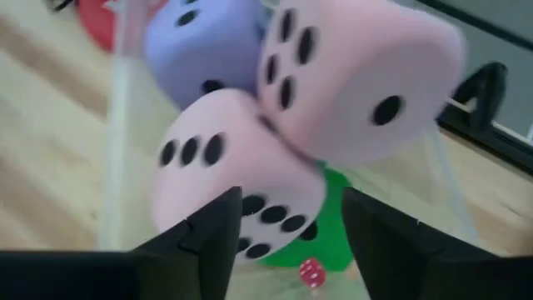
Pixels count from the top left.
the pink-red die at 315,267 lateral side vs the fingertips: right
gripper lateral delta to the purple die at 202,42: left by 5.1 cm
wrist cam up-down from the gripper axis to the pink-red die at 315,267: down by 11.8 cm
